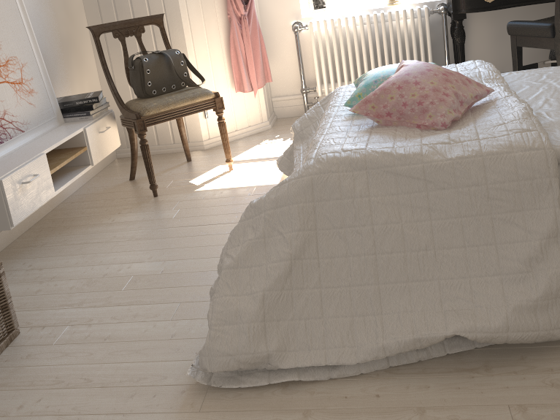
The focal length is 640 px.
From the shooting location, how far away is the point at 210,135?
4128 mm

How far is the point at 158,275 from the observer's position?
251 centimetres

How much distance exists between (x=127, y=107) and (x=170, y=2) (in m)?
0.84

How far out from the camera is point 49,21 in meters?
3.47

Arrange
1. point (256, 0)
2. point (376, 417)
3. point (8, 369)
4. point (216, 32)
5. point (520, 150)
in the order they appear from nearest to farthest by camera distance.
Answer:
point (376, 417)
point (520, 150)
point (8, 369)
point (216, 32)
point (256, 0)

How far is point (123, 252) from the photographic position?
9.06 ft

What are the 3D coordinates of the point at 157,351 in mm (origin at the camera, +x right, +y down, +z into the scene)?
(-371, 424, 2023)

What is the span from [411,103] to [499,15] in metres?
2.52

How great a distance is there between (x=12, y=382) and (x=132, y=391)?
0.40 m

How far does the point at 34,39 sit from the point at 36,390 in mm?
1869

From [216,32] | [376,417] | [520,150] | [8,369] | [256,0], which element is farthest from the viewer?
[256,0]

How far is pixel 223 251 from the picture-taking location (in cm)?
201

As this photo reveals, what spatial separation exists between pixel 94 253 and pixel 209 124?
5.05 ft

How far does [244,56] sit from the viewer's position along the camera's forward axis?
13.4 ft

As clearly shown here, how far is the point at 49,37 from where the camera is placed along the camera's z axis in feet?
11.4

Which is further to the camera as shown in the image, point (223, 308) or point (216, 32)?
point (216, 32)

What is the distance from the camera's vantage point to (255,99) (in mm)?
4274

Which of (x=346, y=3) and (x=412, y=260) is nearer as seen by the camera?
(x=412, y=260)

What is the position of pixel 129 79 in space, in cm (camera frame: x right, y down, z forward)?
(-85, -73, 358)

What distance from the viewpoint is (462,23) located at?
392 cm

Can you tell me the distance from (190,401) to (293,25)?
120 inches

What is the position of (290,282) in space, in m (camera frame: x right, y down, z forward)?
(0.03, 0.20, 1.83)

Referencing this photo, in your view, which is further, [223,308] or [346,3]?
[346,3]
